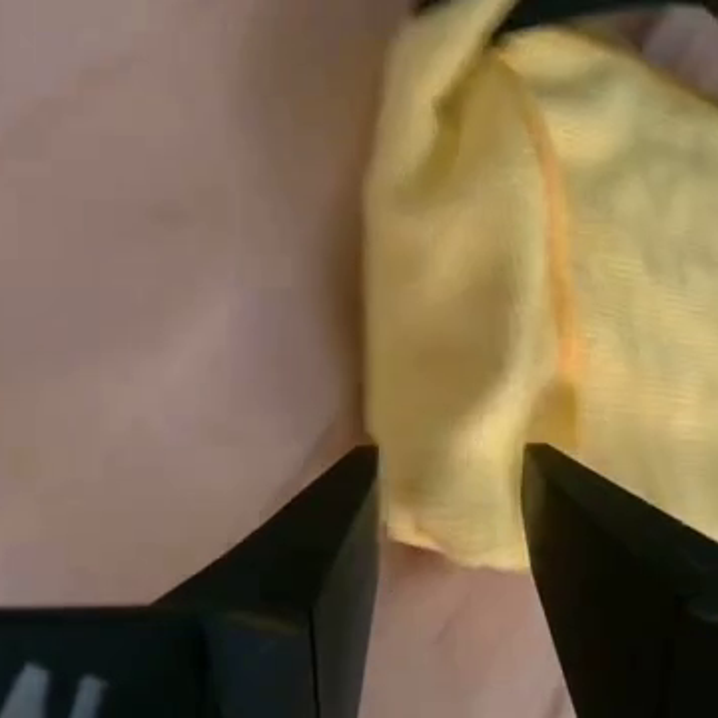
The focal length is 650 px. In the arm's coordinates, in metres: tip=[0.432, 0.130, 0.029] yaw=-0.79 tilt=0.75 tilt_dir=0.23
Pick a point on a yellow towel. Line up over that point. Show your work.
Yellow towel: at (641, 310)
Where the gripper would land: (399, 479)
Gap right in the picture ≈ 0.075 m
Gap up in the picture ≈ 0.049 m
Picture right, in the arm's axes = (cos(yaw), sin(yaw)) = (cos(-0.79), sin(-0.79)) = (0.704, -0.710)
Picture up, in the arm's axes = (-sin(yaw), cos(yaw)) = (0.710, 0.704)
Move = gap right * picture right + gap up * picture up = 0.075 * (0.704, -0.710) + 0.049 * (0.710, 0.704) = (0.088, -0.019) m
New position = tip + move = (0.432, 0.130) + (0.088, -0.019) = (0.520, 0.111) m
Length of the move = sqrt(0.088^2 + (-0.019)^2) = 0.090 m
Lined up before the move (within 0.02 m)? 0.090 >= 0.02, so no
